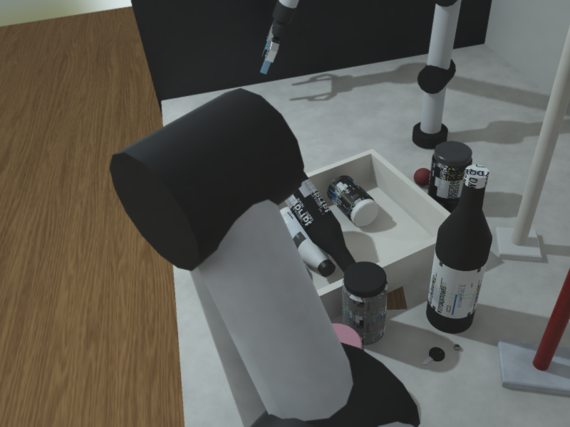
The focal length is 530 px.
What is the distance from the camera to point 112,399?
5.936 feet

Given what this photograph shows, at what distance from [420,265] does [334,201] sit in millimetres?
237

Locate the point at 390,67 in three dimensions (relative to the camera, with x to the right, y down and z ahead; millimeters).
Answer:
(319, -442, 1590)

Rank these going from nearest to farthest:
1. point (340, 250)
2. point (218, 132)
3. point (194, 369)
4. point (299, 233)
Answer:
point (218, 132), point (194, 369), point (340, 250), point (299, 233)

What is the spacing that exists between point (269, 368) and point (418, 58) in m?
1.449

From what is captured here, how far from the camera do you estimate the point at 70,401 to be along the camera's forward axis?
1817 mm

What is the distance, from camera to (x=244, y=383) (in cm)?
47.4

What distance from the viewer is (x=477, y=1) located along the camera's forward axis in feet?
5.121

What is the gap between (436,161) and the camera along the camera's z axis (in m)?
1.019

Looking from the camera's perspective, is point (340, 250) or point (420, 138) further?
point (420, 138)

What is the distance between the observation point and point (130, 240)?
2.421 m

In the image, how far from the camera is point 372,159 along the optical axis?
1.135 m

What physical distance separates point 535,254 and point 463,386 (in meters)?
0.312

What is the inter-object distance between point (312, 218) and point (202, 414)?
36.4 centimetres

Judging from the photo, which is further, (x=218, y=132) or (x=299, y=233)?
(x=299, y=233)

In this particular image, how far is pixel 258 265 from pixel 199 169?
0.247 feet

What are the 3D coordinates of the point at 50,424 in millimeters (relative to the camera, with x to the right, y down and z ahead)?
(-782, 706, 1758)

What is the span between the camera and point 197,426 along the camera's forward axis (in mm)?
774

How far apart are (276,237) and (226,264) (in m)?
0.039

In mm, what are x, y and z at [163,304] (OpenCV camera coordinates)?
(-488, 365, 2114)

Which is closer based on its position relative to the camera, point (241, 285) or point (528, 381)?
point (241, 285)

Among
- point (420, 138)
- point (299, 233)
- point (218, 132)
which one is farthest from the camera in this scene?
point (420, 138)

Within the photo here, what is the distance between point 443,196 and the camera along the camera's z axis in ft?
3.427
